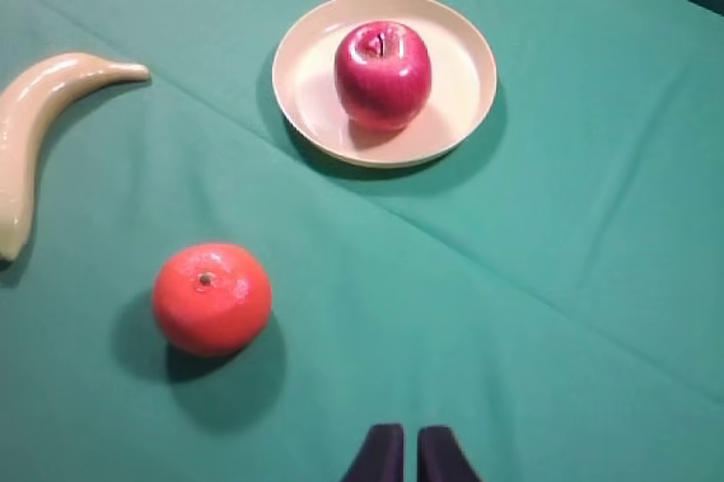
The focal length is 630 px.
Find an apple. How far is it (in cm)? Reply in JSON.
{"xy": [383, 73], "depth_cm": 45.4}
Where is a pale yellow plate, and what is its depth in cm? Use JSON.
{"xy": [465, 70], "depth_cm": 54.1}
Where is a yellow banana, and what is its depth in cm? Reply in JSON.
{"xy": [60, 79], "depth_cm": 50.3}
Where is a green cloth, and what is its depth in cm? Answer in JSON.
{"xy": [580, 293], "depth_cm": 46.3}
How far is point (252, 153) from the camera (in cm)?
50.5
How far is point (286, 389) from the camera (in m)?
0.425
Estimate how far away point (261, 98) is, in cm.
52.9
